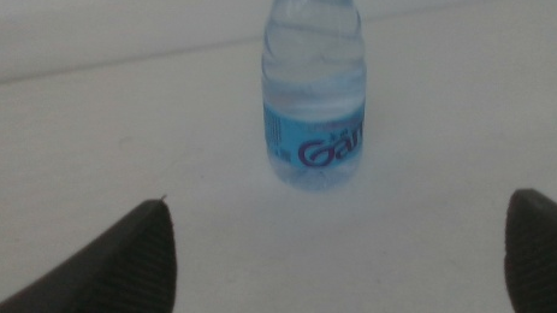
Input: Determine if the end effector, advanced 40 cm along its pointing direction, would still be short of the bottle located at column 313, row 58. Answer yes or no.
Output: No.
